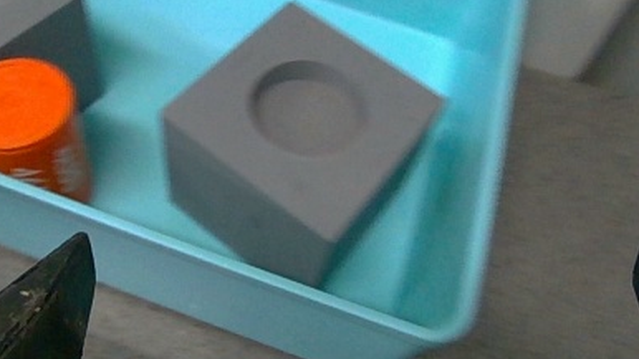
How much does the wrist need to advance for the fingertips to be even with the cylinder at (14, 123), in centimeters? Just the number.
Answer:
14.3
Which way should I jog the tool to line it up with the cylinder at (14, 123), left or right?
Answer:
left
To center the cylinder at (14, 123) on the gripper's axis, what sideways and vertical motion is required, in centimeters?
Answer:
12.0 to the left and 6.6 down
